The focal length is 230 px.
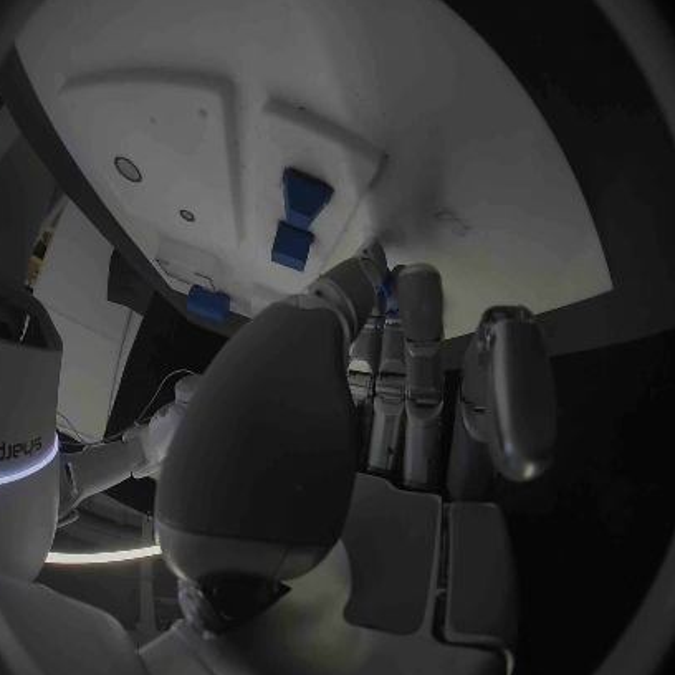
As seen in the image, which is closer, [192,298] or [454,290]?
[454,290]

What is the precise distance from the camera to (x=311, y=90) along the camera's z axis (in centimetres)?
6.3

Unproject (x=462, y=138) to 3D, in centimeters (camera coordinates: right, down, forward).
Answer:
(4.8, -6.0, 6.5)

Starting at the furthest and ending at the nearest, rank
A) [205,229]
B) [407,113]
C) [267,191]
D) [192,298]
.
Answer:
[192,298]
[205,229]
[267,191]
[407,113]

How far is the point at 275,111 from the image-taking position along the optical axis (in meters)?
0.067

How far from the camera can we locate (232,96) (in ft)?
0.212

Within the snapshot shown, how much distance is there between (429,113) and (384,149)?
0.023 meters

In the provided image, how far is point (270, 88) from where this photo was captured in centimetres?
6.3

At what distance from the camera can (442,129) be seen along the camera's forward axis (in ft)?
0.215

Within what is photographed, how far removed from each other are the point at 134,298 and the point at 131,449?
1319 millimetres

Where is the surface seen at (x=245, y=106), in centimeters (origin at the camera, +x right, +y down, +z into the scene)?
(-3.7, -7.8, 7.0)

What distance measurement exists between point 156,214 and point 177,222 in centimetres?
2.0

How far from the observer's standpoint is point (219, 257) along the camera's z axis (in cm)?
19.2

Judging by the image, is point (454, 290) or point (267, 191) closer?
point (267, 191)

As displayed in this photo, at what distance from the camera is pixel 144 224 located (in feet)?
0.515

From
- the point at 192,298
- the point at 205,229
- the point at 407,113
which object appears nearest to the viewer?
the point at 407,113

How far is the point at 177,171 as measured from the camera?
0.093 metres

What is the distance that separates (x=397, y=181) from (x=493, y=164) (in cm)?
4.3

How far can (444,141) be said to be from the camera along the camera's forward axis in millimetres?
69

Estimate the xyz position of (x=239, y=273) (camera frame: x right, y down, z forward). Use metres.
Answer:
(-0.102, -0.053, 0.217)

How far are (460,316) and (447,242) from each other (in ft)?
0.257

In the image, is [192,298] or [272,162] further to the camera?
[192,298]

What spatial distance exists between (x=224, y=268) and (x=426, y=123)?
21.4cm
